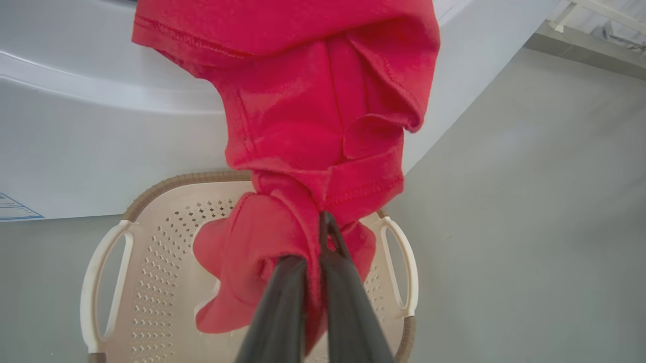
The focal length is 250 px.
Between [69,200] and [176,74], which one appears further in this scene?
[69,200]

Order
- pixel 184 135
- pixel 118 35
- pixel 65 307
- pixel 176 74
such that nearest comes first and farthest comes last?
pixel 118 35 < pixel 176 74 < pixel 184 135 < pixel 65 307

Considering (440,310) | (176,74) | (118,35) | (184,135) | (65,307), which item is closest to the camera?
(118,35)

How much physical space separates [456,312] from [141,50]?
1.863 feet

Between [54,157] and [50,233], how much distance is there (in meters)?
0.19

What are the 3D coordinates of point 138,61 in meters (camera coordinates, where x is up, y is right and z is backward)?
(0.108, -0.150, -0.193)

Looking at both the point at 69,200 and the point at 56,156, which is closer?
the point at 56,156

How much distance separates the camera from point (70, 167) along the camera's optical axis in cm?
25.5

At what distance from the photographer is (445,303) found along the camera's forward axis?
44.4 cm

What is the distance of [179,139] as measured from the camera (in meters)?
0.26

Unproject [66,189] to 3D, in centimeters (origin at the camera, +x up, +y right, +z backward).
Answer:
(0.6, -31.5, -28.8)

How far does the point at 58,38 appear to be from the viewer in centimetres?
16.4

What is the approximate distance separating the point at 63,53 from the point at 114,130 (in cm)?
7.2

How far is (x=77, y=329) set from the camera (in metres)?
0.29

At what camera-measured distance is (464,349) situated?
0.42 m

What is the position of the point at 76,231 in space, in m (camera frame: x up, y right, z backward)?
(-0.054, -0.366, -0.348)

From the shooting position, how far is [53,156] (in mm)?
237

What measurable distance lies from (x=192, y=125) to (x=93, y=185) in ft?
0.55

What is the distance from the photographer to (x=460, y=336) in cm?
42.5

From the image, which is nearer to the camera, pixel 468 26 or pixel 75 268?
pixel 468 26

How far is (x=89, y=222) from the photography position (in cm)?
35.7

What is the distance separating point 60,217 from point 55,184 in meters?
0.11

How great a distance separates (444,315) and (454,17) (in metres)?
0.45
